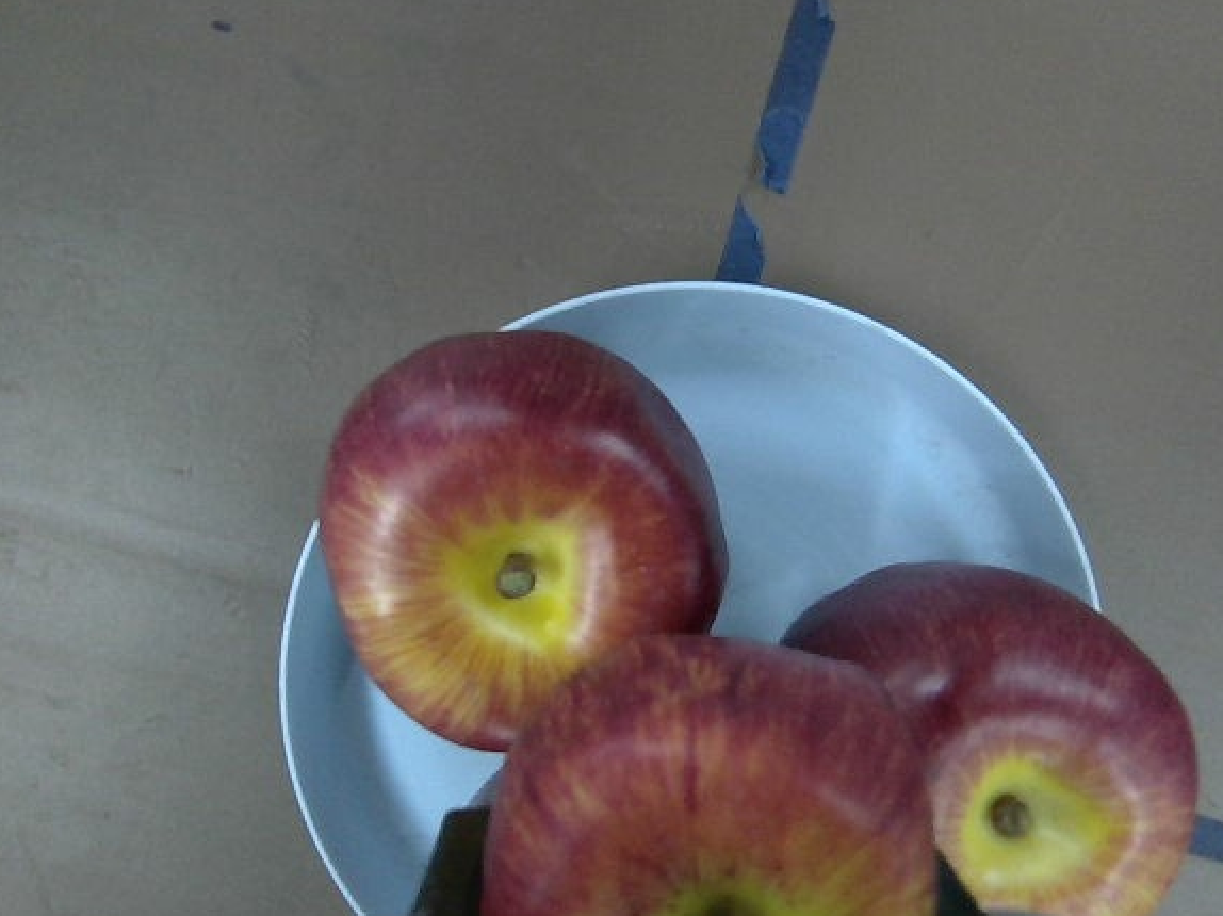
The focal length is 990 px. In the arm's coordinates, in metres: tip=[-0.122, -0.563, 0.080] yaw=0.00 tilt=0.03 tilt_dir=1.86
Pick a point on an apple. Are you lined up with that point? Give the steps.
Apple: at (1051, 729)
Where the gripper would land: (658, 717)
Offset right in the image ≈ 0.065 m
Offset up in the image ≈ 0.017 m
Image right, in the arm's axes = (cos(yaw), sin(yaw)) = (cos(0.00), sin(0.00)) = (1.000, 0.000)
Image up, in the arm's axes = (-sin(yaw), cos(yaw)) = (0.000, 1.000)
Move = offset right * image right + offset up * image up = 0.065 * (1.000, 0.000) + 0.017 * (0.000, 1.000) = (0.065, 0.017) m
Goal = tip + move = (-0.122, -0.563) + (0.065, 0.017) = (-0.057, -0.546) m
Distance to move = sqrt(0.065^2 + 0.017^2) = 0.067 m
Lined up (within 0.02 m)? 0.067 >= 0.02, so no
